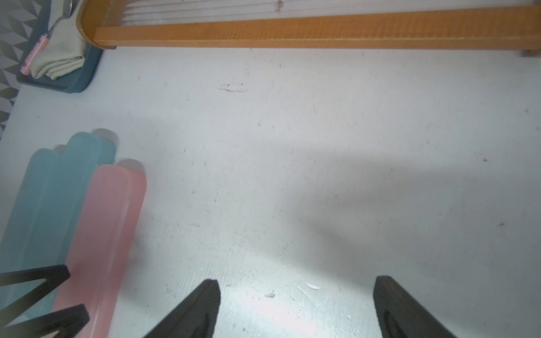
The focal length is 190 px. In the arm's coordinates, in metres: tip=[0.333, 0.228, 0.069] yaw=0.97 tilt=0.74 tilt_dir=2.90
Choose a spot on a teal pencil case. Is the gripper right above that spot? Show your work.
Teal pencil case: at (57, 190)
Where the gripper would land: (311, 261)
Error right in the picture ≈ -0.345 m
Error up in the picture ≈ 0.063 m
Picture right, in the arm's axes = (cos(yaw), sin(yaw)) = (cos(0.97), sin(0.97)) = (0.565, 0.825)
Picture up, in the arm's axes = (-sin(yaw), cos(yaw)) = (-0.825, 0.565)
Move = error right × picture right + error up × picture up = -0.345 × (0.565, 0.825) + 0.063 × (-0.825, 0.565) = (-0.247, -0.249) m
Goal = tip + move = (0.333, 0.228) + (-0.247, -0.249) = (0.086, -0.021) m
Length of the move = √((-0.247)² + (-0.249)²) = 0.351 m
Lined up (within 0.02 m)? 0.351 ≥ 0.02, so no
